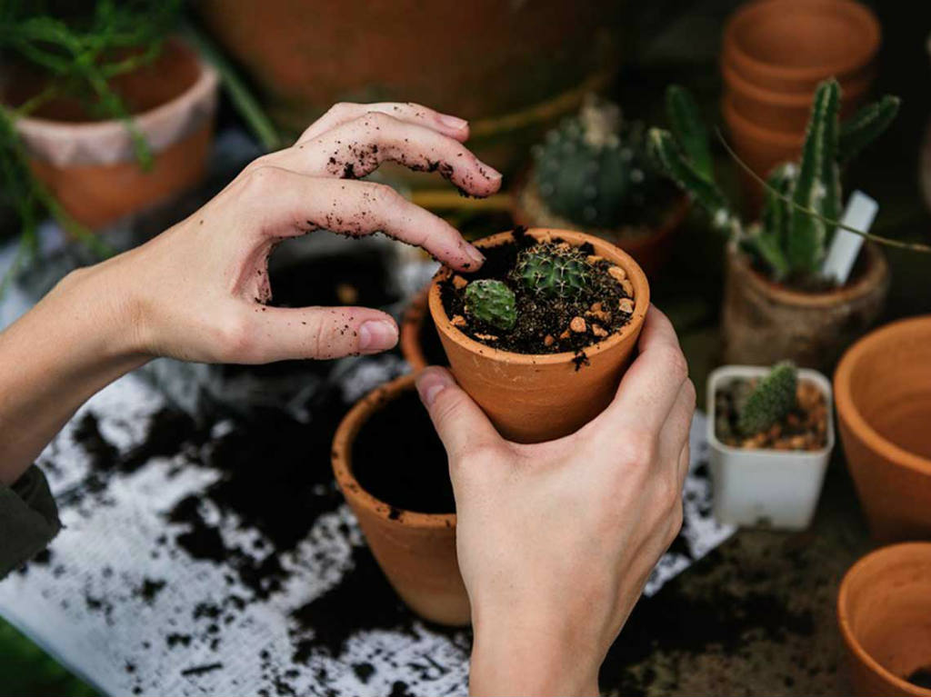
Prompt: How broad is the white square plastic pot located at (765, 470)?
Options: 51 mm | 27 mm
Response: 51 mm

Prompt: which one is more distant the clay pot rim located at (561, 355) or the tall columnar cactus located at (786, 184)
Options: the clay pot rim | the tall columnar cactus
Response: the tall columnar cactus

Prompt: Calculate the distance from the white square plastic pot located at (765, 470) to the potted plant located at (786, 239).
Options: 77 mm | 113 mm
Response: 113 mm

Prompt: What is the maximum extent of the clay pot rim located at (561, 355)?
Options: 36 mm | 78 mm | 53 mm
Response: 78 mm

